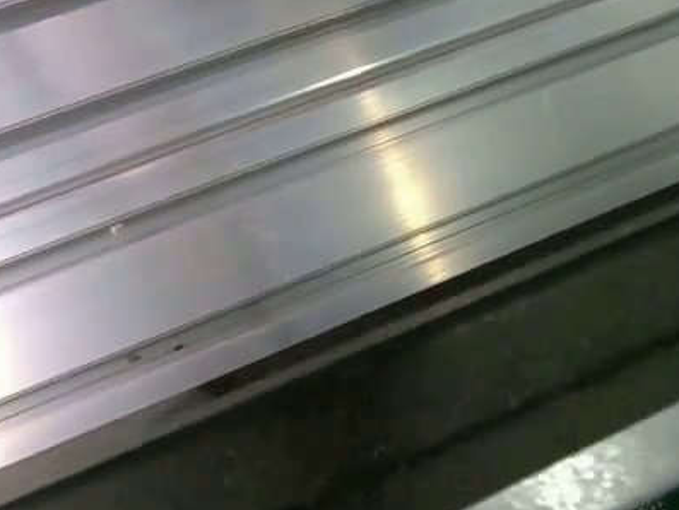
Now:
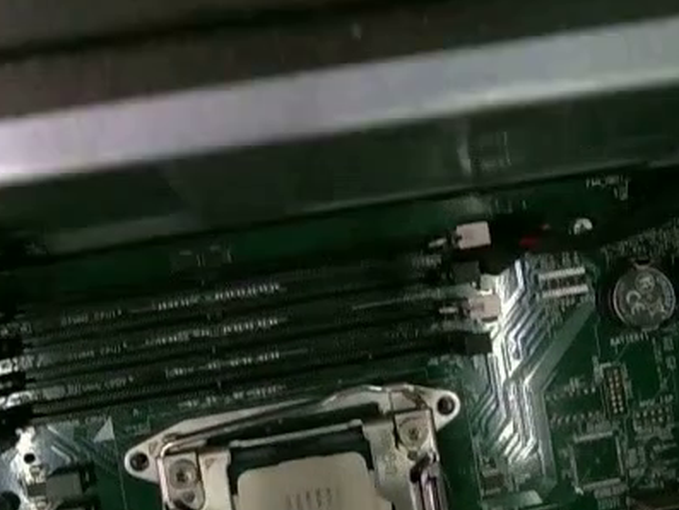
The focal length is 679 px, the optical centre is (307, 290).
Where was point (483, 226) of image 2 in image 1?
hidden
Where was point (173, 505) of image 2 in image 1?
out of view
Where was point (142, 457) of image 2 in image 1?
out of view
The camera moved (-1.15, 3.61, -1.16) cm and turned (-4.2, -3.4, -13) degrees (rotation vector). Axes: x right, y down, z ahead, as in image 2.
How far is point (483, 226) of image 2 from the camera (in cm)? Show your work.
Same point in image 1: hidden, so can't triangulate
Estimated depth: about 19.2 cm
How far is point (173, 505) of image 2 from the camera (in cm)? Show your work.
Same point in image 1: out of view, so can't triangulate
Estimated depth: about 19.8 cm
